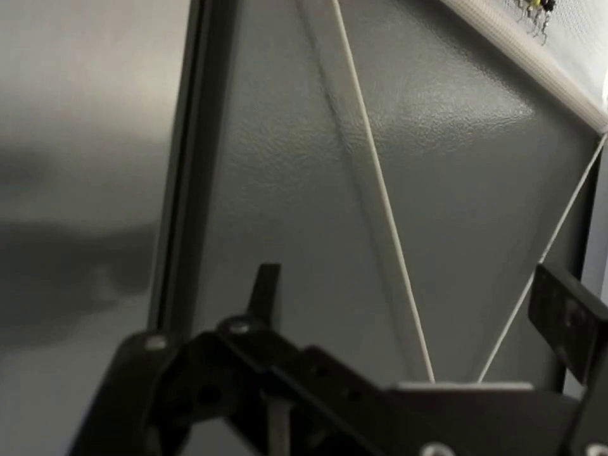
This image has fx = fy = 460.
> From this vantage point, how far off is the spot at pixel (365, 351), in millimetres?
240 millimetres
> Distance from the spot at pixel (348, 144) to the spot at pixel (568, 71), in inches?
7.9 inches
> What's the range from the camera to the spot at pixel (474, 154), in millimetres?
278 millimetres
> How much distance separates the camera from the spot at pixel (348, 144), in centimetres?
21.9 centimetres
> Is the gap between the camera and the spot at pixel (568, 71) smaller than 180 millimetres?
no
